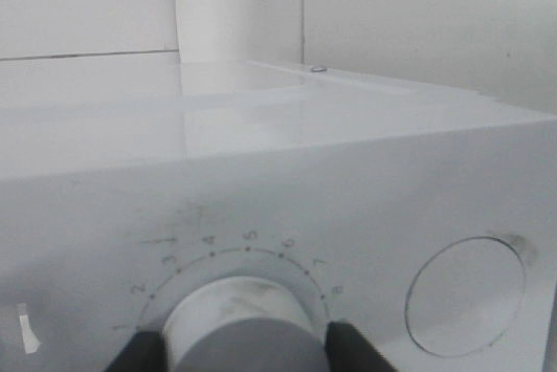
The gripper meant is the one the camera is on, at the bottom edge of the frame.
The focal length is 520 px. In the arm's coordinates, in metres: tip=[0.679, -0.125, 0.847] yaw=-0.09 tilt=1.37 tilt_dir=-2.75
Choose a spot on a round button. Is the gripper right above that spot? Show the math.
Round button: pixel (465, 297)
Going straight down, the gripper lands at: (234, 367)
Error right in the picture ≈ -0.006 m (measured in the arm's xy plane; from this camera angle, the point appears right of the landing spot)
Error up in the picture ≈ -0.001 m
Picture right, in the arm's axes = (cos(yaw), sin(yaw)) = (cos(-0.09), sin(-0.09)) = (0.996, -0.090)
Picture up, in the arm's axes = (-sin(yaw), cos(yaw)) = (0.090, 0.996)
Move = error right · picture right + error up · picture up = -0.006 · (0.996, -0.090) + (-0.001) · (0.090, 0.996) = (-0.006, 0.000) m
New position = tip + move = (0.679, -0.125) + (-0.006, 0.000) = (0.673, -0.125) m
Distance to move = √((-0.006)² + 0.000²) = 0.006 m
Lined up (within 0.02 m)? 0.006 < 0.02, so yes
